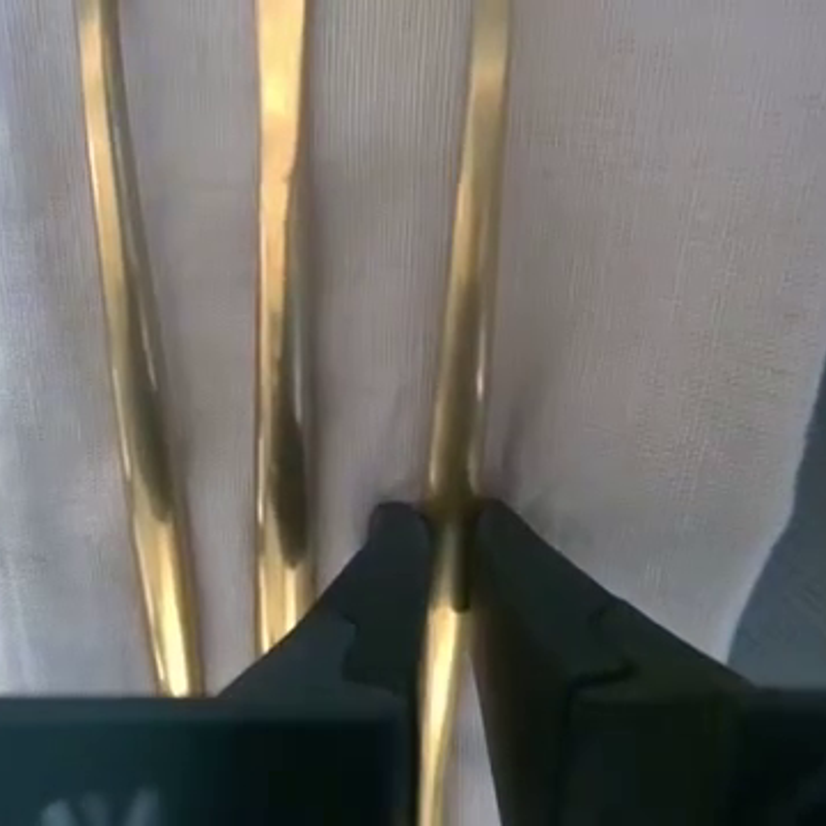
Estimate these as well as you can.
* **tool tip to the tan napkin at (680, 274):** 0.048 meters
